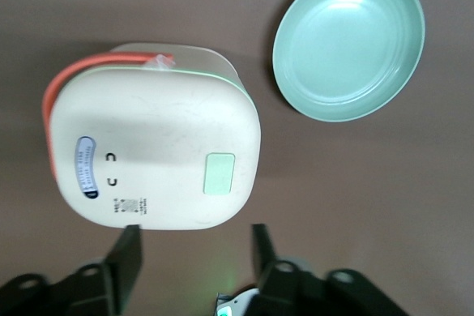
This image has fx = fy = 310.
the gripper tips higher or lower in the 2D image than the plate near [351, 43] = Lower
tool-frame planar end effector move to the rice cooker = Left: 4.8 centimeters, up: 2.0 centimeters
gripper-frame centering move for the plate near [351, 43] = Right: 18.7 centimeters, up: 12.6 centimeters
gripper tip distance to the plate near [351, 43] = 36.2 centimeters
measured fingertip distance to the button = 12.5 centimeters
